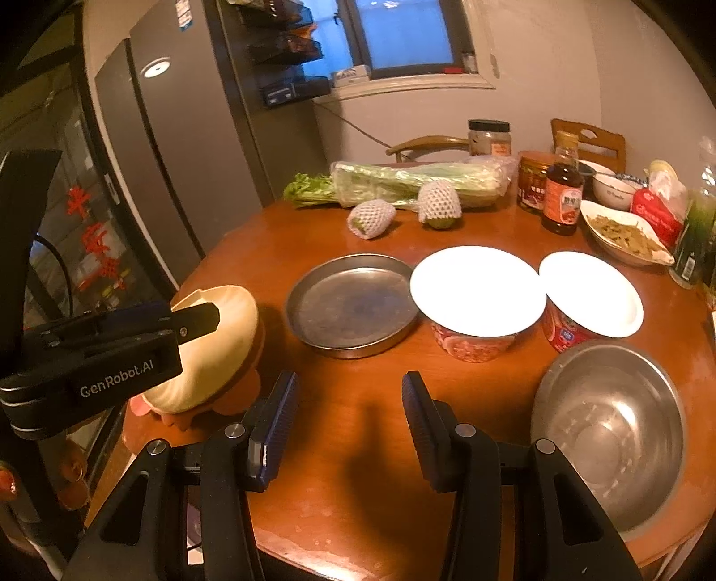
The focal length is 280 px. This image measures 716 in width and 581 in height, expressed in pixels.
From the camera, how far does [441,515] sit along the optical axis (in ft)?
0.416

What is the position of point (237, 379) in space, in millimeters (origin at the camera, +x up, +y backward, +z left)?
(-59, -201, 92)

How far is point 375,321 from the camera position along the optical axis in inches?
10.32

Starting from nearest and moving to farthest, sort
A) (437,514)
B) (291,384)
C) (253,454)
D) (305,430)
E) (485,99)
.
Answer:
(253,454) < (291,384) < (437,514) < (305,430) < (485,99)

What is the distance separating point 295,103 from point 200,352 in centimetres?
125.4

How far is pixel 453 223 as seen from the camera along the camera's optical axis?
381mm

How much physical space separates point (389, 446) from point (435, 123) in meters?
1.416

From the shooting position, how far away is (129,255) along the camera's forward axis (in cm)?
125.8

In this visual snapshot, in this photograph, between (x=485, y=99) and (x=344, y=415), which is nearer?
(x=344, y=415)

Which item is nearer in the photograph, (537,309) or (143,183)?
(537,309)

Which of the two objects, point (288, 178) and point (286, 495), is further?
point (288, 178)

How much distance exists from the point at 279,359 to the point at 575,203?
1.401ft

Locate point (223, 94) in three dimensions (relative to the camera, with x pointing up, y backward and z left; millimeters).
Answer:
(689, -627, 423)

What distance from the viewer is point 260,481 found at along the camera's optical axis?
6.2cm

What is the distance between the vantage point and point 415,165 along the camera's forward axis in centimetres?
65.0

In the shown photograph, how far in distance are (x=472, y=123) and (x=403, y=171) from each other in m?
0.250

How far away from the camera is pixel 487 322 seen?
0.172 m

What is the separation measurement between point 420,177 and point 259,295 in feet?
0.932

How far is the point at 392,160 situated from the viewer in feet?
4.278

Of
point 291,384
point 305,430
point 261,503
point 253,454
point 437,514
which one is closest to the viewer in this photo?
point 253,454

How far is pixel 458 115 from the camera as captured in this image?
1.039 meters

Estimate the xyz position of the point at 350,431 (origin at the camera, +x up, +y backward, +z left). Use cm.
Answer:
(-9.2, -18.6, 0.2)

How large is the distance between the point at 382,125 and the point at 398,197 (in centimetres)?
106.2
